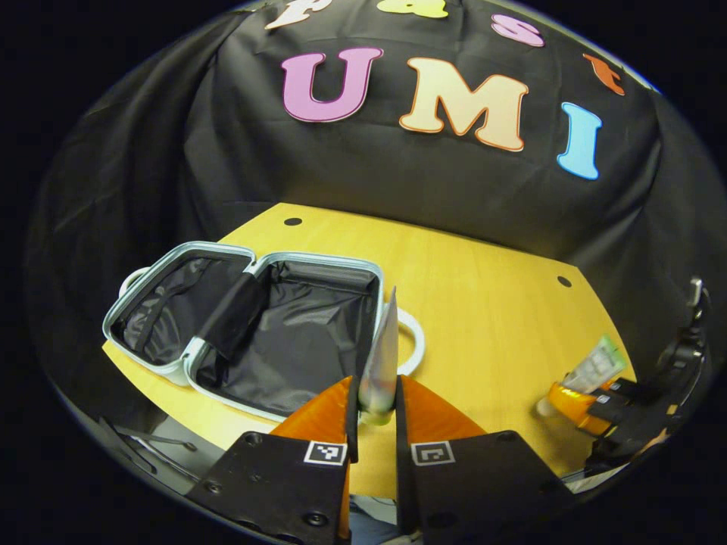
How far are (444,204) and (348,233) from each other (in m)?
0.29

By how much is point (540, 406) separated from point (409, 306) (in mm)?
302

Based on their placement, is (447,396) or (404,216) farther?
(404,216)

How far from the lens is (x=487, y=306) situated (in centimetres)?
43.1

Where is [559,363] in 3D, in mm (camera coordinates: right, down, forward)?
(355, 191, 305)

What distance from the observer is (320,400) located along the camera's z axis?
103 mm

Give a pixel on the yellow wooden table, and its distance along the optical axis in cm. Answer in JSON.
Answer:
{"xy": [501, 318], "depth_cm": 40.5}

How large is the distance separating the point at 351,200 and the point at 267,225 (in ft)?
0.89

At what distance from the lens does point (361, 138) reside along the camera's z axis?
573 millimetres

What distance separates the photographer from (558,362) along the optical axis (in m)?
0.31

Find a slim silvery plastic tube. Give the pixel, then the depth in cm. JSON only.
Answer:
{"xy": [380, 356], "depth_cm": 11.4}

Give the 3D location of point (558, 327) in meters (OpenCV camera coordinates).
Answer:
(0.413, 0.133, 0.380)

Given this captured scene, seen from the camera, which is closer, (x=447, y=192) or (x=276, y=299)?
(x=276, y=299)

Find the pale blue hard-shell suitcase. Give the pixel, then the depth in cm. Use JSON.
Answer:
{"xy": [251, 333], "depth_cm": 34.8}

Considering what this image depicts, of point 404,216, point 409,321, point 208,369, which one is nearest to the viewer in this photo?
point 208,369

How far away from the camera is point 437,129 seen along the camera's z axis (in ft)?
1.66

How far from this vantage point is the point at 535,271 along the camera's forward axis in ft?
1.82

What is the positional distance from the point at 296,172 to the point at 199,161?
17.91 inches

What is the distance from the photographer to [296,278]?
443 millimetres

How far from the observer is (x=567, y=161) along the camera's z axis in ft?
1.42
